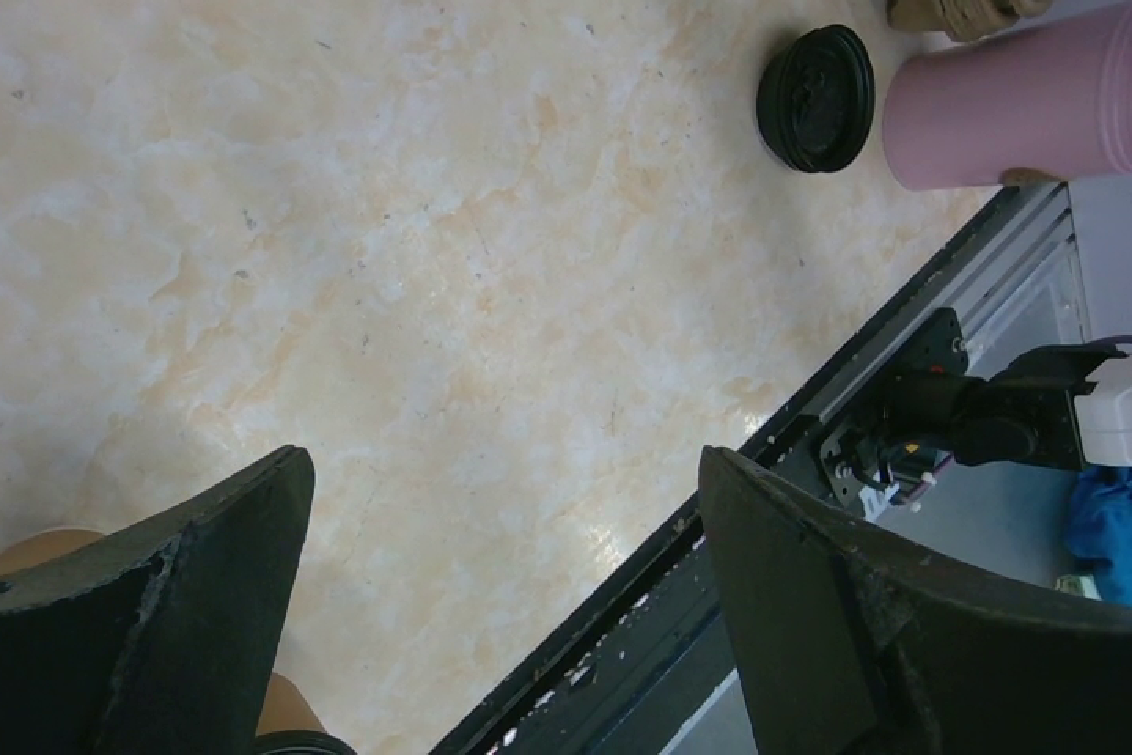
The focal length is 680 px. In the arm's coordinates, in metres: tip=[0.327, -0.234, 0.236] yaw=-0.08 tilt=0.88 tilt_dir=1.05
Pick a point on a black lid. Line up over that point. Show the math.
Black lid: at (818, 79)
Where the gripper would land: (304, 376)
Error right in the picture ≈ 0.336 m
Error up in the picture ≈ 0.190 m
Picture right, in the arm's axes = (cos(yaw), sin(yaw)) = (cos(-0.08), sin(-0.08)) = (0.997, -0.080)
Picture up, in the arm's axes = (-sin(yaw), cos(yaw)) = (0.080, 0.997)
Move = error right * picture right + error up * picture up = 0.336 * (0.997, -0.080) + 0.190 * (0.080, 0.997) = (0.350, 0.163) m
Goal = tip + move = (0.327, -0.234) + (0.350, 0.163) = (0.677, -0.071) m
Length of the move = sqrt(0.350^2 + 0.163^2) = 0.386 m
Lined up before the move (within 0.02 m)? 0.386 >= 0.02, so no
